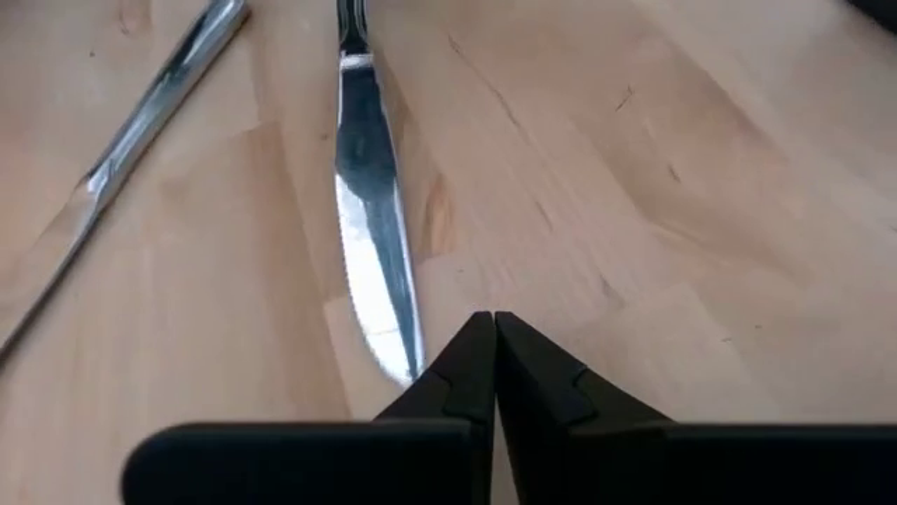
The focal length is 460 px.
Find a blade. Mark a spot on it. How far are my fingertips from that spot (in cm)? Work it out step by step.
Where the fingertips would meet: pixel (494, 335), depth ≈ 11.0 cm
Blade: pixel (372, 211), depth ≈ 13.8 cm
Forward = object depth - fingertip depth = 13.8 - 11.0 = 2.8 cm
Right of the fingertips ≈ -3.4 cm
Down from the fingertips ≈ -3.3 cm
Distance = √(forward² + right² + down²) = √(2.8² + (-3.4)² + (-3.3)²) = 5.5 cm
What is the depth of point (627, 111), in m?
0.149
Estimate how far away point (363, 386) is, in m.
0.119
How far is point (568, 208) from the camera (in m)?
0.135
